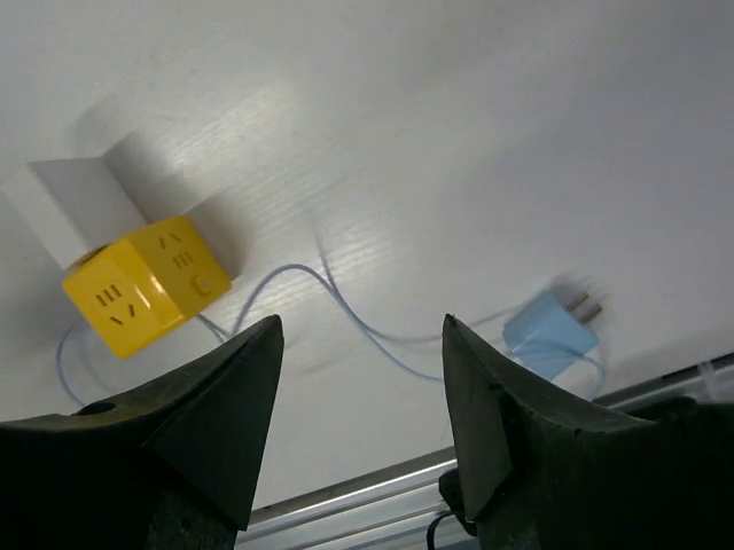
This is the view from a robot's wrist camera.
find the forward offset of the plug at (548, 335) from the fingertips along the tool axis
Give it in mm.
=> 67 millimeters
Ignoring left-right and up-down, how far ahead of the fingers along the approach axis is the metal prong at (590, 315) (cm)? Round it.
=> 9 centimeters
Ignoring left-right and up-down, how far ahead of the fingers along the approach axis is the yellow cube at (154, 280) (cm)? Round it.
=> 7 centimeters
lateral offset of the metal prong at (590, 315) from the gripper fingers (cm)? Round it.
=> right by 14 centimeters
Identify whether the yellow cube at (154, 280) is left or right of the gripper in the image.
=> left
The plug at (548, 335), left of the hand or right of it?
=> right
